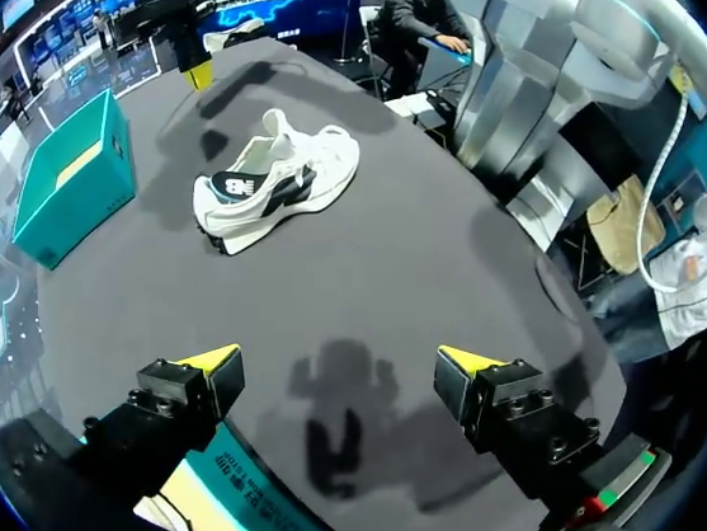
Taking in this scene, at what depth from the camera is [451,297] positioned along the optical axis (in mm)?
390

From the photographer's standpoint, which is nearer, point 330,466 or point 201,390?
point 201,390

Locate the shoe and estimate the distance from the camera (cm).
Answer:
[274, 179], 32.3 cm

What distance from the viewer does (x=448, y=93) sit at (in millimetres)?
998

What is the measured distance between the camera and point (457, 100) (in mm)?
976

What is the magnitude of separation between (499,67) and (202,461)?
93.7cm

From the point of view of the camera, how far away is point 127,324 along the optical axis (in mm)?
308

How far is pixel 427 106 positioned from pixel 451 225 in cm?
80.0

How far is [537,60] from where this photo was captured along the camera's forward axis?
395 millimetres

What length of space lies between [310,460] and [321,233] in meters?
0.331

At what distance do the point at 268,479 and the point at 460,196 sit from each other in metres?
0.563

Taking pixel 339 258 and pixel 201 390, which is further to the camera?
pixel 339 258

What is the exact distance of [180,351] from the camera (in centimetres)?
31.0

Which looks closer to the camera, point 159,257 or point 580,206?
point 159,257

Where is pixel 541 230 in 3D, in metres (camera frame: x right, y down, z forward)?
(0.651, -0.114, 0.760)

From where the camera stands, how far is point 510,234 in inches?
17.88

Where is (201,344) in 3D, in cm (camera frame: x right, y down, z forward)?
(-21.2, 11.3, 32.1)

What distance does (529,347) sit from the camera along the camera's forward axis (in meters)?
0.367
